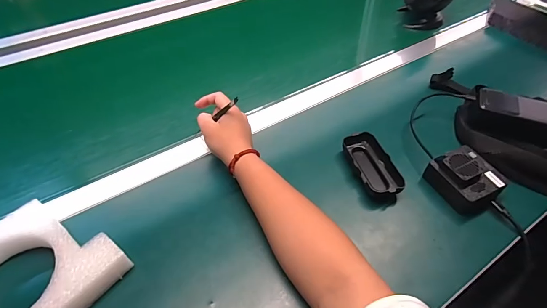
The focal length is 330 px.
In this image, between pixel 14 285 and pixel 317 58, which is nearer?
pixel 14 285

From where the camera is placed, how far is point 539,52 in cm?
69.3

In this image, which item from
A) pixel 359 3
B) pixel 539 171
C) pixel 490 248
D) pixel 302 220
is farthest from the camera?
pixel 359 3

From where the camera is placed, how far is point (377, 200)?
1.528ft

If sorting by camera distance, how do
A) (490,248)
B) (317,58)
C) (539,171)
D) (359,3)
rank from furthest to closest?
(317,58) > (359,3) > (539,171) > (490,248)

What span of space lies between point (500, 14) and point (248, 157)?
29.17 inches

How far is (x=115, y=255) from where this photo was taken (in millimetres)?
367

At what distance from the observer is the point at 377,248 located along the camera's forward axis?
1.368 feet

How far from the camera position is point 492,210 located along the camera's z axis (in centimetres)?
43.9

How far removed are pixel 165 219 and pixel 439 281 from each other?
35.0 centimetres

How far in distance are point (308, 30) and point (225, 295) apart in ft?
3.874

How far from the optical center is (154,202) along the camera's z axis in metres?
0.460

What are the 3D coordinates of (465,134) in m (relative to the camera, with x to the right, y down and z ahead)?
(0.303, -0.030, 0.521)

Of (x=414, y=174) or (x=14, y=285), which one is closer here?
(x=14, y=285)

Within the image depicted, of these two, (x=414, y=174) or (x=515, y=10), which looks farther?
(x=515, y=10)

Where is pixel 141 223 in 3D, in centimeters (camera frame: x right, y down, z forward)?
(-17.4, 9.2, 43.4)

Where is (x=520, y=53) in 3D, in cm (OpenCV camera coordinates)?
(52.2, -21.2, 69.7)

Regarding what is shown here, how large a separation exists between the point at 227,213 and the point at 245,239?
4.5 centimetres

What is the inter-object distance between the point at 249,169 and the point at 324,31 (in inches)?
42.31

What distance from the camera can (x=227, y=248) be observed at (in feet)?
1.351

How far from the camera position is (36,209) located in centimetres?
41.3

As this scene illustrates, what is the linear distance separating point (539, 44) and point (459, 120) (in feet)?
1.111

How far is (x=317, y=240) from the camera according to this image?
1.135ft
